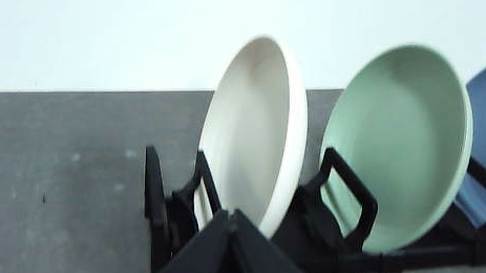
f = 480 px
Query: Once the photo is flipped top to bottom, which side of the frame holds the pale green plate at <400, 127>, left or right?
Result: right
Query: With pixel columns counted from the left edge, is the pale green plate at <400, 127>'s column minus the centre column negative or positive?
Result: positive
